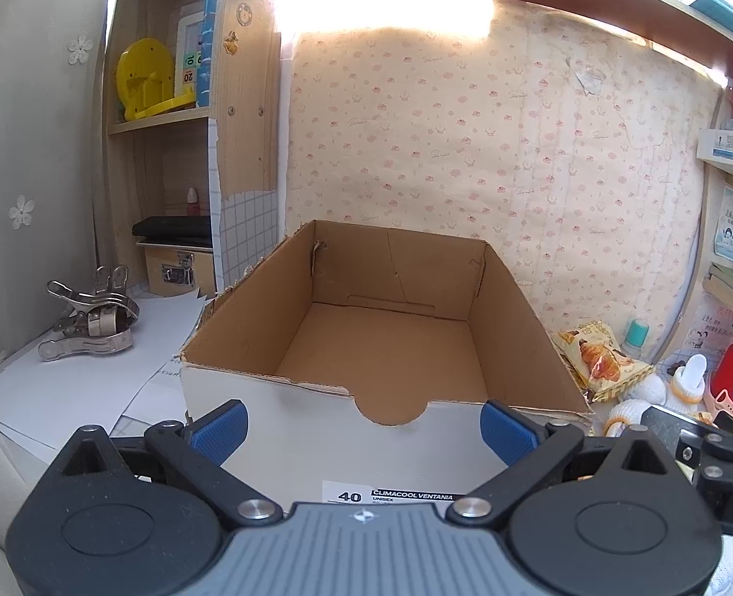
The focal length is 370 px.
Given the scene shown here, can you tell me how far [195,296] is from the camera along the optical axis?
0.47 m

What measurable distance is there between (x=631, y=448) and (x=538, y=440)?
28 mm

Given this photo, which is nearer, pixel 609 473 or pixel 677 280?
pixel 609 473

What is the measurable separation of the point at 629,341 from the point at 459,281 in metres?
0.27

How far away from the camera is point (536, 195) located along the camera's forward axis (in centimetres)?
40.4

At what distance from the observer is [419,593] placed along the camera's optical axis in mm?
38

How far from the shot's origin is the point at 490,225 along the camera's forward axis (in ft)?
1.44

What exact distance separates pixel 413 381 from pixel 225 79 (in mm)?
383

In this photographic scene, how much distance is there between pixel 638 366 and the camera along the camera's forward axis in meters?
0.29

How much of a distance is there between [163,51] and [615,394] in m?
0.72

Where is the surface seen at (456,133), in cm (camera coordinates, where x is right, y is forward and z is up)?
(10.8, 39.8, 19.7)

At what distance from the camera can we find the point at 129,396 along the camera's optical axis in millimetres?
294

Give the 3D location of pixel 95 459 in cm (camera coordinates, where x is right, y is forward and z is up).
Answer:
(-7.3, 7.1, -4.2)

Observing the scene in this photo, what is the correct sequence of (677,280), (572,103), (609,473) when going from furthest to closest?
(677,280) > (572,103) > (609,473)

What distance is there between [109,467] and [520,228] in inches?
18.21

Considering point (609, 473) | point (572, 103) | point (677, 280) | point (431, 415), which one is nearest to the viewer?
point (609, 473)

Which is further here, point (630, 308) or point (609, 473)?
point (630, 308)

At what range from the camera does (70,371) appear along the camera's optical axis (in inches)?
12.09

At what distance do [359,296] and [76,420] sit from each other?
37.9 centimetres

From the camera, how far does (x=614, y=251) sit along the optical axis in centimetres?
39.7

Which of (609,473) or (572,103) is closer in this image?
(609,473)

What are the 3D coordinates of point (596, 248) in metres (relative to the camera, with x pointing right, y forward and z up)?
(0.297, 0.404, 0.068)

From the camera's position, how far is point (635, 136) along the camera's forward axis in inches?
12.96
